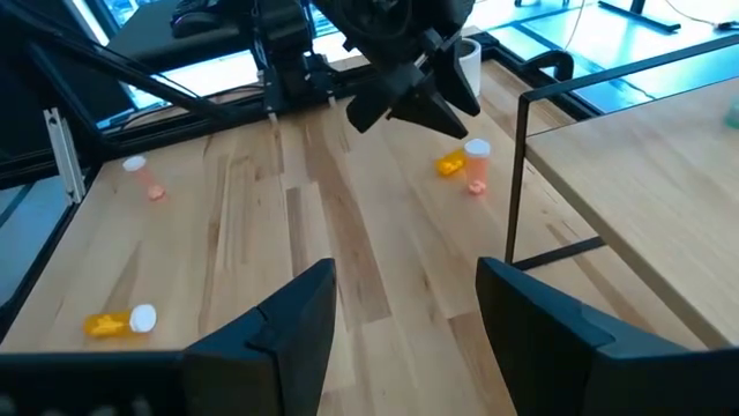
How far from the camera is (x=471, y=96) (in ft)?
1.249

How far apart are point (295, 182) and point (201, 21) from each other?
669 mm

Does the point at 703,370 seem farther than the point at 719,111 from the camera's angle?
No

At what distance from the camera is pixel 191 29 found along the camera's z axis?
3.013ft

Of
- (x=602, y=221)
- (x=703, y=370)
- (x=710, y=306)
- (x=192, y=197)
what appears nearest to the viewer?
(x=703, y=370)

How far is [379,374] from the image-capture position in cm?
30.5

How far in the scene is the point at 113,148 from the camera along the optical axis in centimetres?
64.4

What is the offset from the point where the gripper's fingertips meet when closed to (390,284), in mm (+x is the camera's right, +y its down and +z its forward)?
(3, 56, 258)

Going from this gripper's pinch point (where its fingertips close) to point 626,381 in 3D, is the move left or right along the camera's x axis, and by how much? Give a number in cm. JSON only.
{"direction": "right", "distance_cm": 2.4}

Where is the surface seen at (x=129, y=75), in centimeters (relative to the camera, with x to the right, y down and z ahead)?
(-39.0, -20.9, 58.4)

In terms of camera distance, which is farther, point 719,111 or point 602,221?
point 719,111

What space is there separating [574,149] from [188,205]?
18.89 inches

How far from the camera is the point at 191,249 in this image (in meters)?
0.452

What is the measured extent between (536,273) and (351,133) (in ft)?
1.150

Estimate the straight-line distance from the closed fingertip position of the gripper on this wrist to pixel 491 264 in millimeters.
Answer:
22

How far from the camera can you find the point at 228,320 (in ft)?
1.208

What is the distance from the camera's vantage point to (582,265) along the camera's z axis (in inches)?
13.73

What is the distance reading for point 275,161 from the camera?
22.18 inches

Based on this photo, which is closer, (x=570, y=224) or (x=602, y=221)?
(x=602, y=221)

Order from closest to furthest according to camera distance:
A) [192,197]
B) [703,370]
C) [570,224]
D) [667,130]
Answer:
1. [703,370]
2. [667,130]
3. [570,224]
4. [192,197]

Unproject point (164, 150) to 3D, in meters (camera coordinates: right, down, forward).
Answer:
(-0.369, -0.100, 0.645)

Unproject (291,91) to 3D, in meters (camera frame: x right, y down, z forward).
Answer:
(-0.148, -0.202, 0.647)

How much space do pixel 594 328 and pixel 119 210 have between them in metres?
0.626

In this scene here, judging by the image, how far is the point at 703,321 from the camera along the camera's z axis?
152mm

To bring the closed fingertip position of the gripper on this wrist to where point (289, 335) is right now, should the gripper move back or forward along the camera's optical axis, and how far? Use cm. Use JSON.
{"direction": "back", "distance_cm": 4.5}

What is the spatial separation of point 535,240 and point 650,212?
186mm

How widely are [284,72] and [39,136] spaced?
0.454 metres
